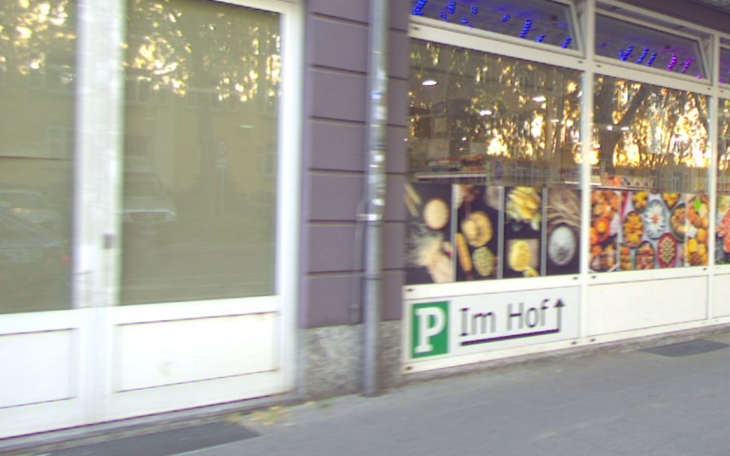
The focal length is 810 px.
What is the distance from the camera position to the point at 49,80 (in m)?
4.47

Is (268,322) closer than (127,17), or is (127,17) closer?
(127,17)

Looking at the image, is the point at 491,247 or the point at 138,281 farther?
the point at 491,247

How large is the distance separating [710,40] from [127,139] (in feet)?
19.5

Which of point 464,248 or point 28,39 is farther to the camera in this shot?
point 464,248

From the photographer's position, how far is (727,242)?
25.9 ft

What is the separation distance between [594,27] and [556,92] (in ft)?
23.2

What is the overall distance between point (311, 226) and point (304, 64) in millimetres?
989

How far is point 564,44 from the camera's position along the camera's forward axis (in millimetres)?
6559

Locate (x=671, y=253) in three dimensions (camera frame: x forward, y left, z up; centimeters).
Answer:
(739, -294, -24)

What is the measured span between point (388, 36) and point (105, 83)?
170 cm

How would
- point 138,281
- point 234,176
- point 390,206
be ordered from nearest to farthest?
point 138,281
point 234,176
point 390,206

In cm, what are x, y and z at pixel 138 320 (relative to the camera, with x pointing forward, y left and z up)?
(471, 121, -48)

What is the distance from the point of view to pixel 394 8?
538 centimetres

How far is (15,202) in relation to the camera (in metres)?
4.41

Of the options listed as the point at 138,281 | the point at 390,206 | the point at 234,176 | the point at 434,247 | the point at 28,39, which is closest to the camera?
the point at 28,39

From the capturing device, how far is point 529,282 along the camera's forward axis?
6377 millimetres

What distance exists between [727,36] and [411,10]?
177 inches

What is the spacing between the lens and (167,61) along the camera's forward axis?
4804mm

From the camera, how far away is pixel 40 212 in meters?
4.48

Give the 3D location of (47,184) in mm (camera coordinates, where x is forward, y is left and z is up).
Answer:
(4500, 1606, 219)

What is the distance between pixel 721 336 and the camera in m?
7.47

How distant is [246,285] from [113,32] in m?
1.58
